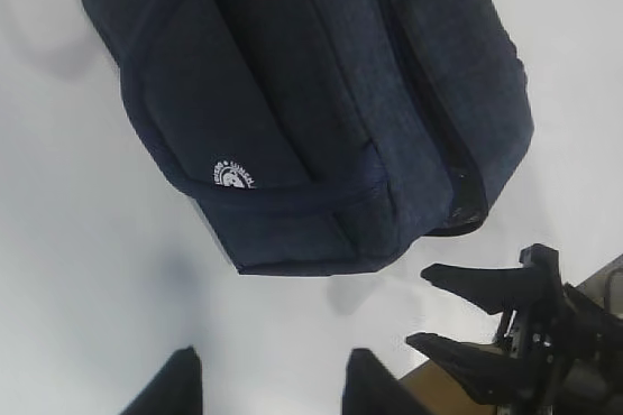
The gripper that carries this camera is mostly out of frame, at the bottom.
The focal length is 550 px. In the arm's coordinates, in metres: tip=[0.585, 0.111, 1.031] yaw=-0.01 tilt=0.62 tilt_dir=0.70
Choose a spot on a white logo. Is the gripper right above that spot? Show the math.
White logo: at (230, 174)
Going straight down, the gripper lands at: (71, 303)
Offset right in the picture ≈ 0.063 m
Offset up in the picture ≈ 0.076 m
Picture right, in the arm's axes = (cos(yaw), sin(yaw)) = (cos(-0.01), sin(-0.01)) = (1.000, -0.010)
Picture up, in the arm's axes = (-sin(yaw), cos(yaw)) = (0.010, 1.000)
Move = offset right · picture right + offset up · picture up = 0.063 · (1.000, -0.010) + 0.076 · (0.010, 1.000) = (0.064, 0.075) m
New position = tip + move = (0.585, 0.111) + (0.064, 0.075) = (0.649, 0.186) m
Length of the move = √(0.064² + 0.075²) = 0.099 m
Lined up (within 0.02 m)? 0.099 ≥ 0.02, so no
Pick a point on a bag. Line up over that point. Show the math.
Bag: at (337, 127)
Going straight down, the gripper lands at: (71, 303)
Offset right in the picture ≈ 0.086 m
Offset up in the picture ≈ 0.091 m
Picture right, in the arm's axes = (cos(yaw), sin(yaw)) = (cos(-0.01), sin(-0.01)) = (1.000, -0.010)
Picture up, in the arm's axes = (-sin(yaw), cos(yaw)) = (0.010, 1.000)
Move = offset right · picture right + offset up · picture up = 0.086 · (1.000, -0.010) + 0.091 · (0.010, 1.000) = (0.087, 0.090) m
New position = tip + move = (0.585, 0.111) + (0.087, 0.090) = (0.672, 0.201) m
Length of the move = √(0.087² + 0.090²) = 0.125 m
Lined up before the move (within 0.02 m)? 0.125 ≥ 0.02, so no
